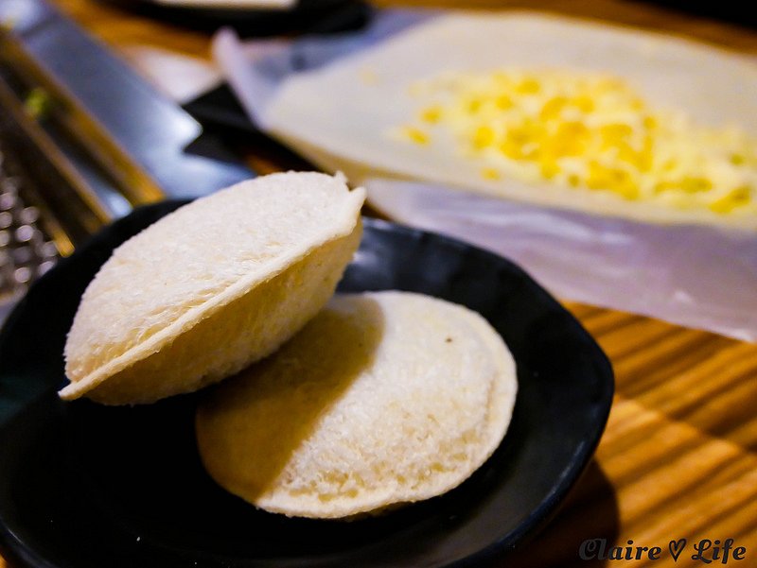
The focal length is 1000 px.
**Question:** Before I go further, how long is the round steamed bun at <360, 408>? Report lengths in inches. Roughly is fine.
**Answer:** 3 inches

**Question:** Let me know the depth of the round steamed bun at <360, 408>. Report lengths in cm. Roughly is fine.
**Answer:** 22 centimetres

